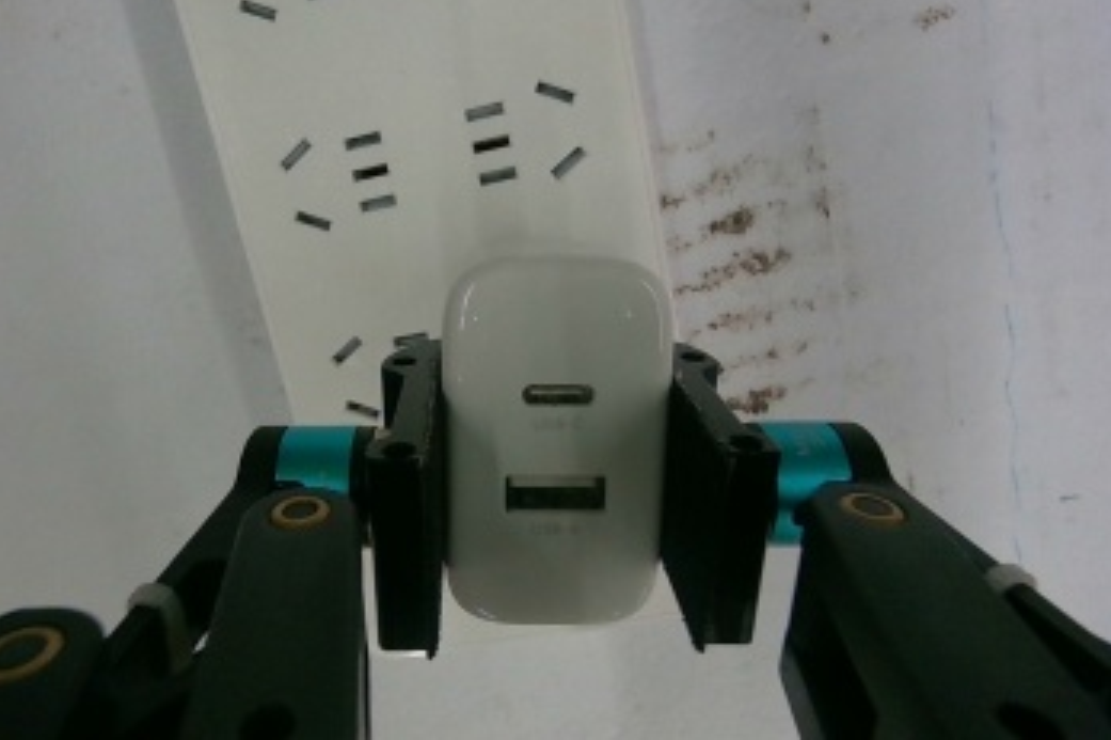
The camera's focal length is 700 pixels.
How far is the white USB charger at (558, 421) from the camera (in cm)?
10.4
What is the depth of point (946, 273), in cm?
16.4
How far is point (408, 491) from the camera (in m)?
0.078
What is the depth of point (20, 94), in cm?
17.1
